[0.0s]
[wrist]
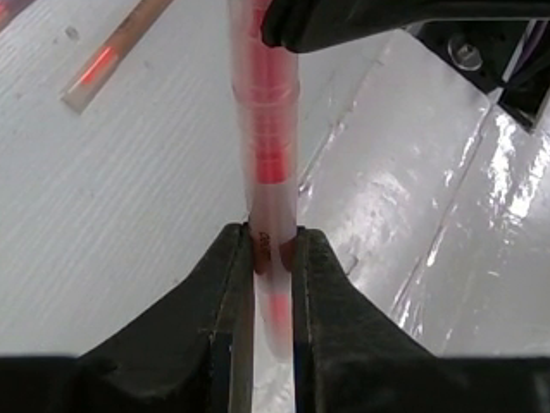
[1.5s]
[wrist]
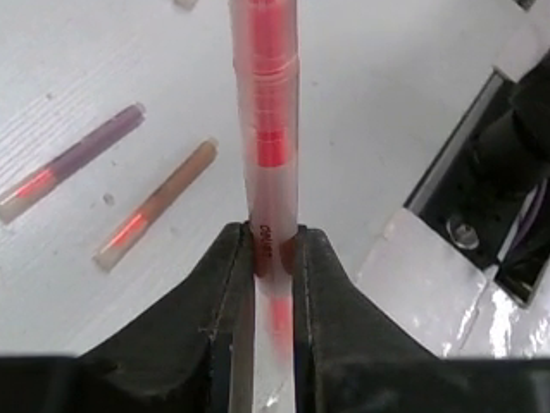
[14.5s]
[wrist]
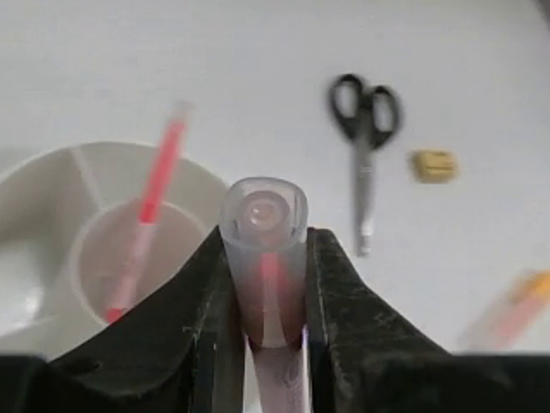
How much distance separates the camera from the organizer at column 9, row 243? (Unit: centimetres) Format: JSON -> {"answer_cm": 34.5}
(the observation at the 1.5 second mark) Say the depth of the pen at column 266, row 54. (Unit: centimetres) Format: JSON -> {"answer_cm": 9.3}
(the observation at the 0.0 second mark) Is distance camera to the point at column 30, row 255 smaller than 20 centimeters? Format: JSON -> {"answer": false}
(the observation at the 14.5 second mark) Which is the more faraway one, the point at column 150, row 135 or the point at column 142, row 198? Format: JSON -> {"answer": "point at column 150, row 135"}
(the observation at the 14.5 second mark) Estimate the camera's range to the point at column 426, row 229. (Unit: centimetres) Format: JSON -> {"answer_cm": 51.2}
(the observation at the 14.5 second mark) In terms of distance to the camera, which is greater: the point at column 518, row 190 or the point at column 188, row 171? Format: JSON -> {"answer": "point at column 518, row 190"}
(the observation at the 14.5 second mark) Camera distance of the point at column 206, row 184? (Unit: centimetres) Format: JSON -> {"answer_cm": 33.9}
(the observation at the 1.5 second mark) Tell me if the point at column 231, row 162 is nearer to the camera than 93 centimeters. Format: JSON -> {"answer": true}
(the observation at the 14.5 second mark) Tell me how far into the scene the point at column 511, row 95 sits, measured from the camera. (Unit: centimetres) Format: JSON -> {"answer_cm": 64.2}
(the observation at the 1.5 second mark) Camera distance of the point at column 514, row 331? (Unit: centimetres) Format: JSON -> {"answer_cm": 51.3}
